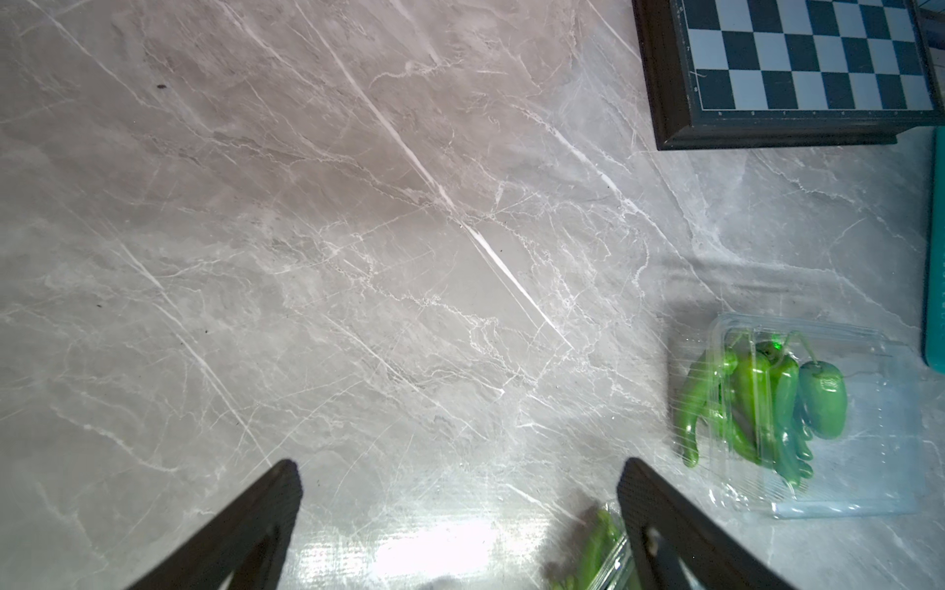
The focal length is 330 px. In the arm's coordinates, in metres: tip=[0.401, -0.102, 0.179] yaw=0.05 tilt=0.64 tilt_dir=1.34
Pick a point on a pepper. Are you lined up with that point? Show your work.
Pepper: pixel (822, 377)
Going straight down, the gripper lands at: (421, 393)
Error right in the image ≈ 0.288 m
Error up in the image ≈ 0.010 m
Image right, in the arm's axes = (cos(yaw), sin(yaw)) = (cos(0.05), sin(0.05)) = (0.999, 0.050)
Image up, in the arm's axes = (-sin(yaw), cos(yaw)) = (-0.050, 0.999)
Move = error right · image right + error up · image up = 0.288 · (0.999, 0.050) + 0.010 · (-0.050, 0.999) = (0.287, 0.024) m
Target = tip + move = (0.401, -0.102) + (0.287, 0.024) = (0.688, -0.078) m
Length of the move = √(0.287² + 0.024²) = 0.288 m
Lined up (within 0.02 m)? 0.288 ≥ 0.02, so no
